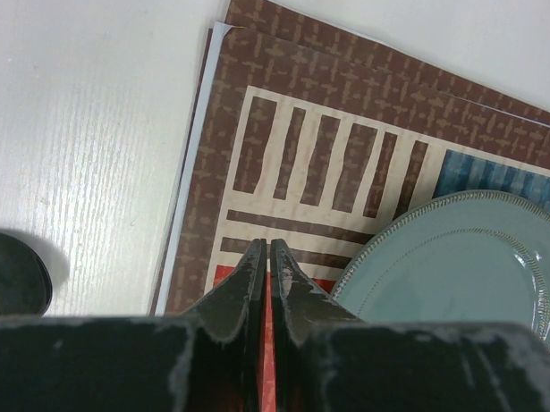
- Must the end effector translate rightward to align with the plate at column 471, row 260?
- yes
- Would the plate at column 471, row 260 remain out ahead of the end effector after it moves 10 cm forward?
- no
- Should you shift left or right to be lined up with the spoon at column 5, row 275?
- left
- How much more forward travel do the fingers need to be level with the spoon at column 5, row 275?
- 14 mm
